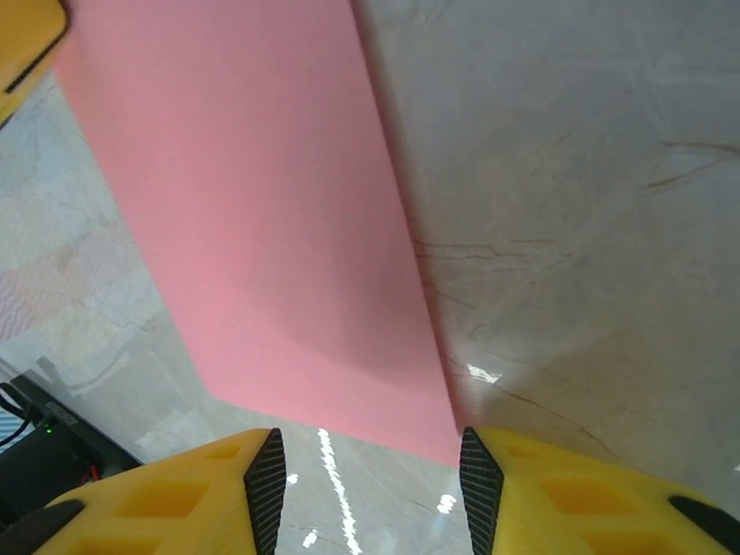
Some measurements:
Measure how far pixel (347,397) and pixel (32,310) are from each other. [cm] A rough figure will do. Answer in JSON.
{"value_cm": 25}
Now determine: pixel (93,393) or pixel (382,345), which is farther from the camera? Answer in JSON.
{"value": "pixel (93,393)"}
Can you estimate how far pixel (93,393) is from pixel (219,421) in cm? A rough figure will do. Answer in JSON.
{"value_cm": 16}
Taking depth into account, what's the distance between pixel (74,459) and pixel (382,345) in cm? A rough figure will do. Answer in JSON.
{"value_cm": 38}
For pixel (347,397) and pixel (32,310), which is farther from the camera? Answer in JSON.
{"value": "pixel (32,310)"}
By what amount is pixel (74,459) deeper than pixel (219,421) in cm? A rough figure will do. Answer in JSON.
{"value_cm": 18}
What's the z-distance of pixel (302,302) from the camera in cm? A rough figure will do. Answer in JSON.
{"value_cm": 11}
